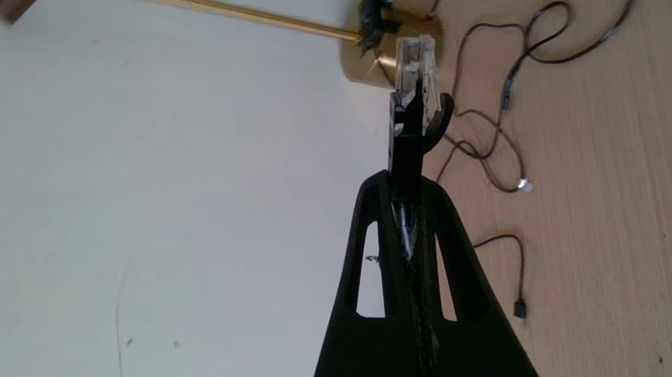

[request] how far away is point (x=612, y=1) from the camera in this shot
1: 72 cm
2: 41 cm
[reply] 2
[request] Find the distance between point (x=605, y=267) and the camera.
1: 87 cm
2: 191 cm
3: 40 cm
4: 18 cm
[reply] 3
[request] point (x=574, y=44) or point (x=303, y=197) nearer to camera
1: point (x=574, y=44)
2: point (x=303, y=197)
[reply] 1
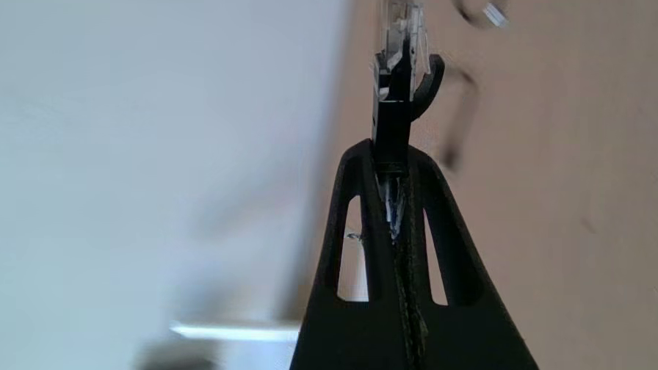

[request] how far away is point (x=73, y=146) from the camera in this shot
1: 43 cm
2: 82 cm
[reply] 1
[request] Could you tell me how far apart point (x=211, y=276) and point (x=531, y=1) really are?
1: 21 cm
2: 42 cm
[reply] 2
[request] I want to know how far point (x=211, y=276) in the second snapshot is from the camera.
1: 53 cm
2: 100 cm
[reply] 1
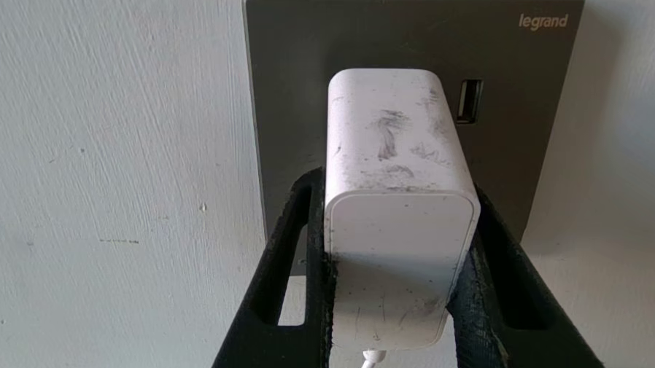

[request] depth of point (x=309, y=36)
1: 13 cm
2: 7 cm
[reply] 1
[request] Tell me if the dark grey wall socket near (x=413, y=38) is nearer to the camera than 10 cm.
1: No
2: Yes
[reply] 1
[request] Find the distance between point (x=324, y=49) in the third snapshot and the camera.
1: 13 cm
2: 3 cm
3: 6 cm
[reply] 1
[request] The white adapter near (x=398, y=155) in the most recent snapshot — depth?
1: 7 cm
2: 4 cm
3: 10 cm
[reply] 3
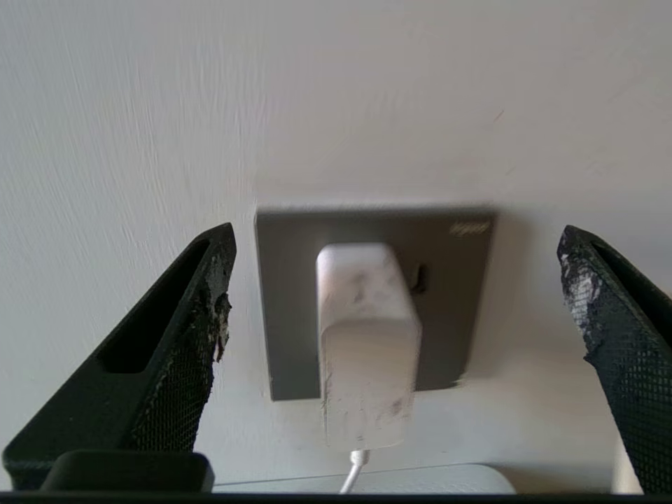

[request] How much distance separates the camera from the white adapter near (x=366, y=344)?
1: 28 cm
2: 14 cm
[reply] 2
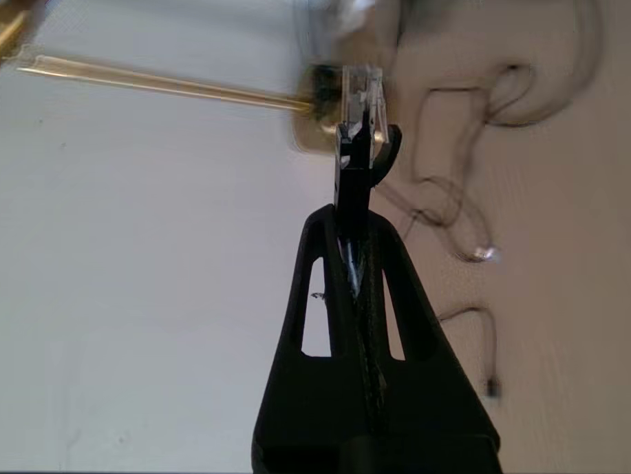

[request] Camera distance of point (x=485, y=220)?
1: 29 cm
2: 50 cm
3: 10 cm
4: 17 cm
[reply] 2
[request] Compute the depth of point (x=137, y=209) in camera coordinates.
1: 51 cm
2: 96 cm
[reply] 1
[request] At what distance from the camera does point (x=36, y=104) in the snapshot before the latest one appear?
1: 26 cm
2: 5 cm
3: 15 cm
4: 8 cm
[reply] 3
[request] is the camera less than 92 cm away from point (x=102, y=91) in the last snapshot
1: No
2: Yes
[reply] 2
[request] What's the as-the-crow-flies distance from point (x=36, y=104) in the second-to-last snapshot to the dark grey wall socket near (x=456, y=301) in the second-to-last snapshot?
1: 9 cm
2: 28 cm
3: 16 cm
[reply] 3
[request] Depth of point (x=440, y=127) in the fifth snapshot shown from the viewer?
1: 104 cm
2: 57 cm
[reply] 2
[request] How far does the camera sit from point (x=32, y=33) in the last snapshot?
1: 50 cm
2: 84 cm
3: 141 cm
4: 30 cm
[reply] 1
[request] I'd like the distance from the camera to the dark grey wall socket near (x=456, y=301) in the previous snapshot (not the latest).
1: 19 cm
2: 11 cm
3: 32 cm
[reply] 1
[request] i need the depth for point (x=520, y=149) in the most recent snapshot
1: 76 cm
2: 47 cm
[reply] 2
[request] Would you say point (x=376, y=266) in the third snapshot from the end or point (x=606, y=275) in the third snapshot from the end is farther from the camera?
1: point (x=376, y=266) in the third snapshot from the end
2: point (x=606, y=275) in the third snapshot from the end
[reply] 2
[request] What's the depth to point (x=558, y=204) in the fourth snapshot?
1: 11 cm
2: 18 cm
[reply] 2
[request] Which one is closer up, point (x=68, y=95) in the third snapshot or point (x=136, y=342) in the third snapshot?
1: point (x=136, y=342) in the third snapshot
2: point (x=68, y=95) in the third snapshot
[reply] 2
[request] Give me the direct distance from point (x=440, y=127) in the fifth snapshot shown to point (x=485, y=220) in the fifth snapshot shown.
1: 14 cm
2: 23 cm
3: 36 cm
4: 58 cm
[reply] 1
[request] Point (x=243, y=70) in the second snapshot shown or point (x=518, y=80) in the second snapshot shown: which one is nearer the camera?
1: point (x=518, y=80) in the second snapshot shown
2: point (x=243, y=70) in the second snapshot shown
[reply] 1
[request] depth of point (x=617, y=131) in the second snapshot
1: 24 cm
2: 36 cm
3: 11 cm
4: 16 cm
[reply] 2
